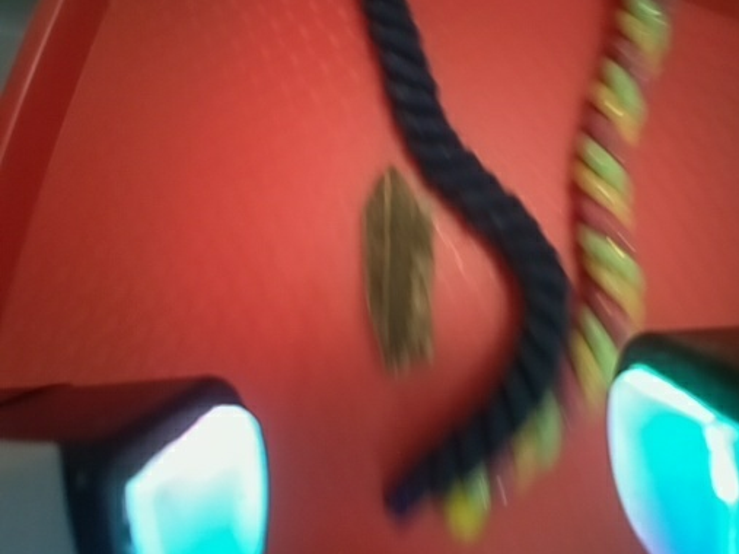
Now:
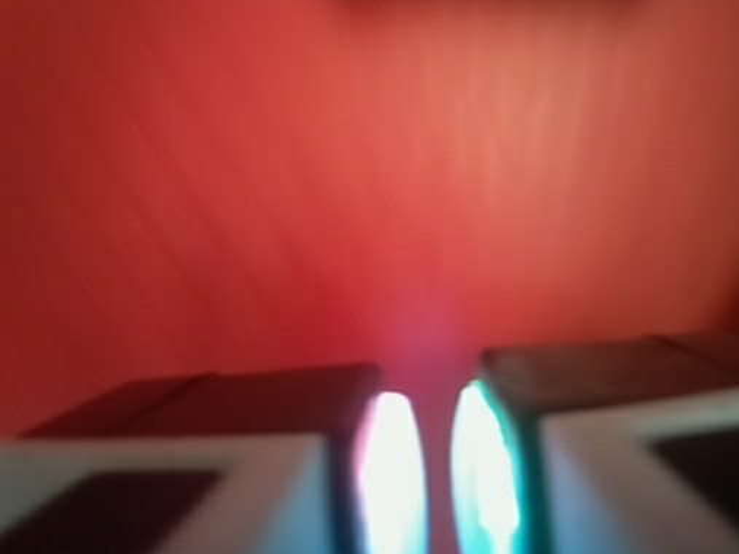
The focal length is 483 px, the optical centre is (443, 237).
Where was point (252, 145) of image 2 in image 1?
[165, 332]
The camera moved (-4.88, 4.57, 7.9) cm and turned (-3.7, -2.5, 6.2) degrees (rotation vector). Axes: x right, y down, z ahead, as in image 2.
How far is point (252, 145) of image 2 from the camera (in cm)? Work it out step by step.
Match in image 1: (165, 332)
Lens distortion: too large to triangulate
Depth ~ 8.0 cm
